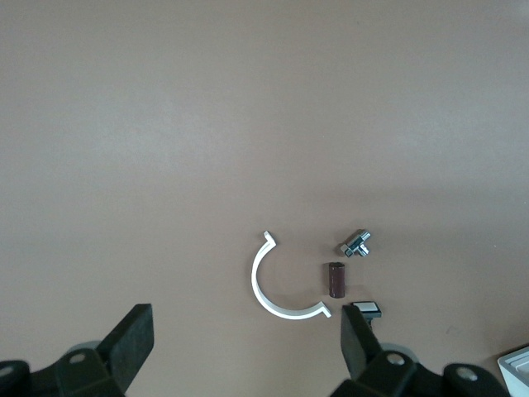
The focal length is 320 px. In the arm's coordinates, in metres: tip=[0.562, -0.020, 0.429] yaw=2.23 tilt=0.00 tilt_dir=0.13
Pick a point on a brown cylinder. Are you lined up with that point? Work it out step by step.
Brown cylinder: pixel (336, 269)
Where the gripper would land: (262, 213)
Offset right in the picture ≈ 0.134 m
Offset up in the picture ≈ -0.101 m
Picture right, in the arm's axes = (cos(yaw), sin(yaw)) = (cos(2.23), sin(2.23)) = (-0.612, 0.790)
Picture up, in the arm's axes = (-sin(yaw), cos(yaw)) = (-0.790, -0.612)
Move = offset right · picture right + offset up · picture up = 0.134 · (-0.612, 0.790) + (-0.101) · (-0.790, -0.612) = (-0.002, 0.168) m
Target = tip + move = (0.562, -0.020) + (-0.002, 0.168) = (0.560, 0.148) m
Length of the move = √((-0.002)² + 0.168²) = 0.168 m
Lined up (within 0.02 m)? 0.168 ≥ 0.02, so no
